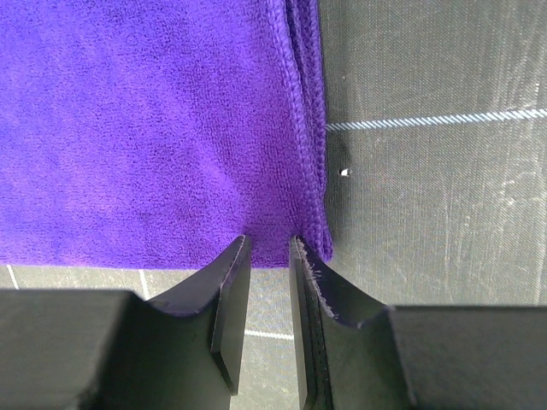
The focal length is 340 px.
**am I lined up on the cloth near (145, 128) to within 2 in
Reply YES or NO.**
NO

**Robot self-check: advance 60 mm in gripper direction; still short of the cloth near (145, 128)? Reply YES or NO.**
NO

